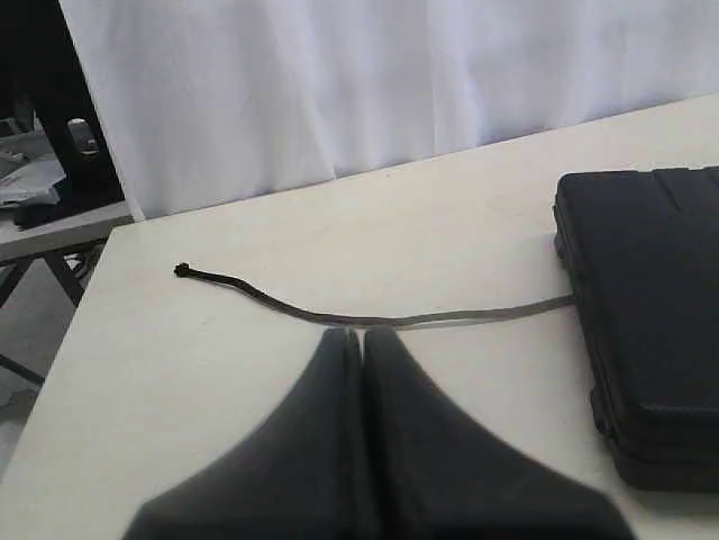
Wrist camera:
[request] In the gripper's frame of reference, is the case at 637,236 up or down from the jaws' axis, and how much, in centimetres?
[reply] Down by 5.8 centimetres
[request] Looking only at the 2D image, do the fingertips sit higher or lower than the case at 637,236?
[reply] Lower
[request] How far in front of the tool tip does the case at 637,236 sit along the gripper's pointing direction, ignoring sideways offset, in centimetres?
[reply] Roughly 26.2 centimetres
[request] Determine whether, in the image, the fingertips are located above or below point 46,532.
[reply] Above
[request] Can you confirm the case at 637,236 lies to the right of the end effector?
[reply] Yes
